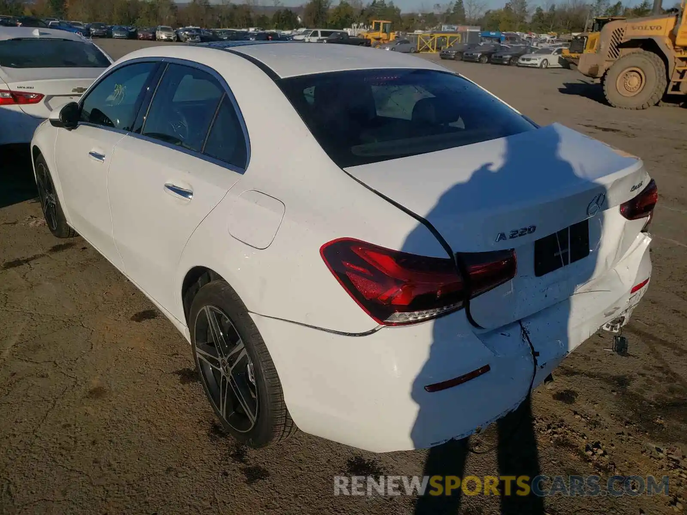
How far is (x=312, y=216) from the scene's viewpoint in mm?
1956

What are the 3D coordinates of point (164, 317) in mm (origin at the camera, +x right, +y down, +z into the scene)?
(-1186, 399, 3617)

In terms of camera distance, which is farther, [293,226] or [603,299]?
[603,299]

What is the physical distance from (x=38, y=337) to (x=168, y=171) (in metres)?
1.50

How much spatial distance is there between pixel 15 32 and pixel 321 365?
687cm

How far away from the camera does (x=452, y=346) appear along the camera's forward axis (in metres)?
1.83

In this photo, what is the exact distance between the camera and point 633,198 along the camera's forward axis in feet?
7.86

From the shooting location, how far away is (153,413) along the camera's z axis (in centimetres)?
272

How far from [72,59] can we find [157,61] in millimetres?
4361

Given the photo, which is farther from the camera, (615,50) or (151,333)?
(615,50)

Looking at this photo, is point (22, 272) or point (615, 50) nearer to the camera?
point (22, 272)

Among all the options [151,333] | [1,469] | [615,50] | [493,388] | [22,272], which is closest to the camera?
[493,388]

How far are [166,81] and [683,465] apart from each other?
126 inches

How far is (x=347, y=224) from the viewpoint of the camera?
1874 mm

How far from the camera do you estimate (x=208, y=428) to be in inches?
104

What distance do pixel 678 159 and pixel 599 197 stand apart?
7139 mm

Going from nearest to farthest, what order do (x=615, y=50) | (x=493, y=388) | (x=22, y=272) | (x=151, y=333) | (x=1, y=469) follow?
1. (x=493, y=388)
2. (x=1, y=469)
3. (x=151, y=333)
4. (x=22, y=272)
5. (x=615, y=50)

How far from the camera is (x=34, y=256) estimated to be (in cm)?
446

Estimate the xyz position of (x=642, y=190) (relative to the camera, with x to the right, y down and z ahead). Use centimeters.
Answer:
(135, -30, 247)

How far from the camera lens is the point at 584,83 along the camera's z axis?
2058 cm

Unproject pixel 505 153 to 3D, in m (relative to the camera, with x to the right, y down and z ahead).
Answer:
(0.69, -0.44, 2.34)

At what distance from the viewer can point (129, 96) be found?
11.3ft

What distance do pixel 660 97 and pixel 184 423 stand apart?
1435 cm
